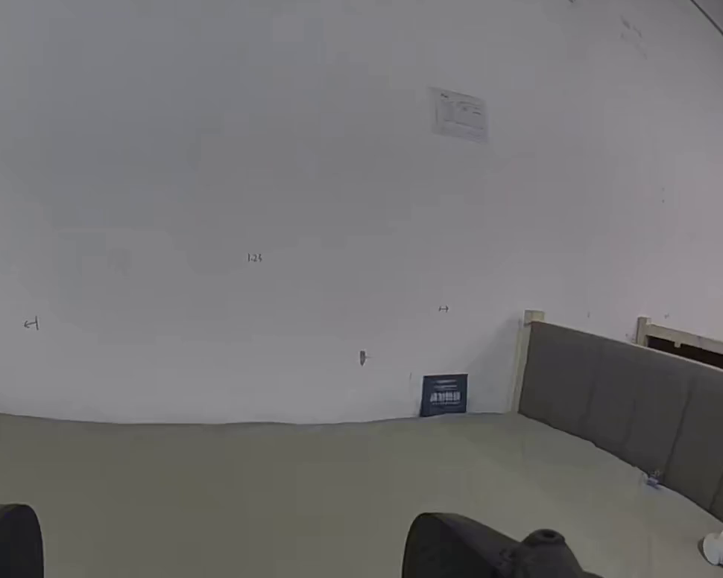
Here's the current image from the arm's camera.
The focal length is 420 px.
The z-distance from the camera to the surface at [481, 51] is 142 centimetres.
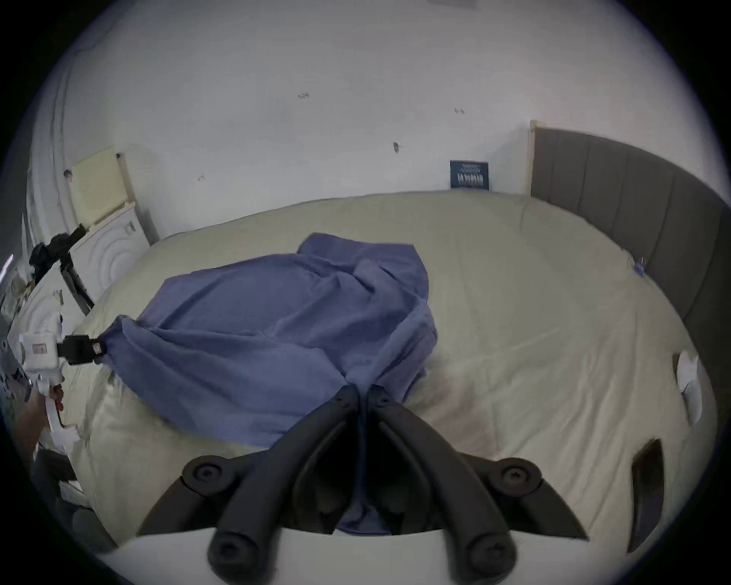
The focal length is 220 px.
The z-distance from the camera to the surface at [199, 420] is 16 centimetres.
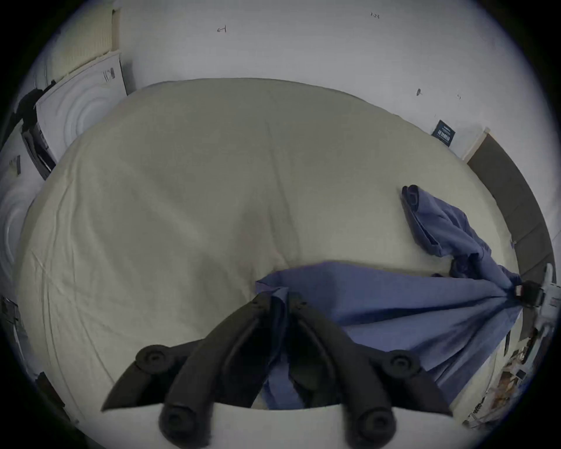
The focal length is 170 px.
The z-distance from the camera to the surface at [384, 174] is 23 centimetres.
